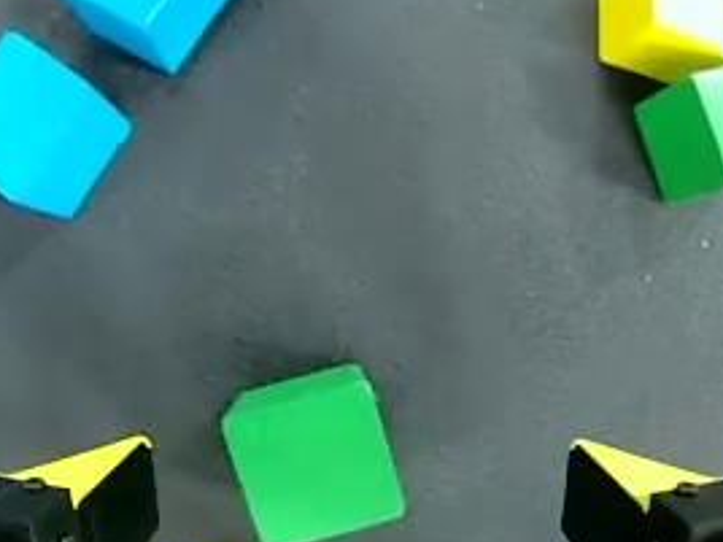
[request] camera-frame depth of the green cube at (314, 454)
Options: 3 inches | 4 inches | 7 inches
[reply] 4 inches
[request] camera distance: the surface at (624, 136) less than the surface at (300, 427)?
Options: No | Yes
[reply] No
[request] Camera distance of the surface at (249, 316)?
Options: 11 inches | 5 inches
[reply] 5 inches
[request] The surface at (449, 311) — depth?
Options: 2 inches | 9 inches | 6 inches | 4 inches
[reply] 6 inches
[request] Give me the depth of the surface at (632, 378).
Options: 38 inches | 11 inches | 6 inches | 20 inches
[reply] 6 inches
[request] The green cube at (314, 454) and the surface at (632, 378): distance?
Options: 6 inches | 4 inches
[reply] 4 inches
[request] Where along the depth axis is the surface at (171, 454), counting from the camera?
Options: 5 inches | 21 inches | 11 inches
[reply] 5 inches
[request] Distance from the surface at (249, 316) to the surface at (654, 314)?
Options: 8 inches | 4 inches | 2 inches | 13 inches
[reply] 4 inches
